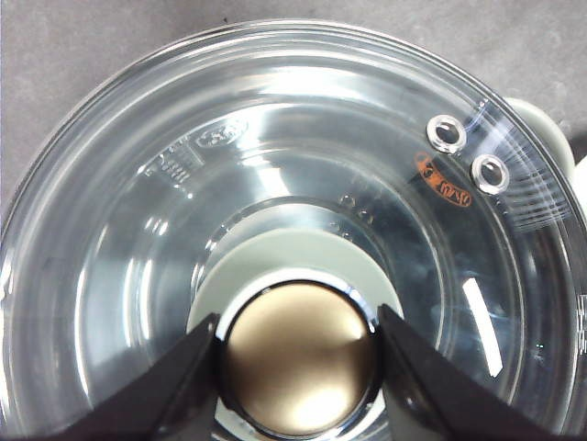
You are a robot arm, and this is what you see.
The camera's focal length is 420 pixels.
further back: the metal knob @ (297, 359) or the point at (278, 115): point at (278, 115)
camera-to-point at (376, 299) distance (centimetres): 13.9
the point at (282, 30)-the point at (348, 391) closer to camera: point at (348, 391)
Distance (the point at (278, 115), the metal knob @ (297, 359)) (centimetres): 12.2
camera-to-point at (191, 105) distance (centimetres): 18.3
camera depth of the point at (404, 52) (centimetres): 16.9
